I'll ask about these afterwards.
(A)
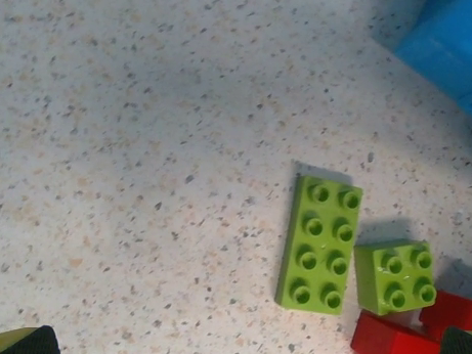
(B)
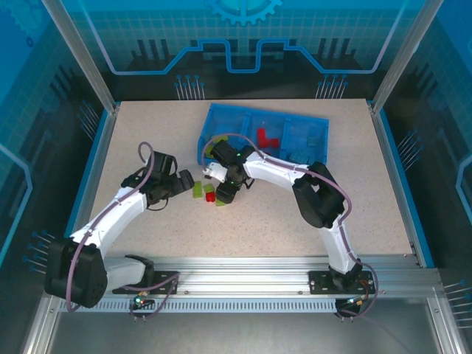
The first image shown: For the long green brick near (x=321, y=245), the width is 3 centimetres.
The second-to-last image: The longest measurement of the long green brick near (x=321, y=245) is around 6 centimetres.
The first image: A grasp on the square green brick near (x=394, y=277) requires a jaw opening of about 4 centimetres.
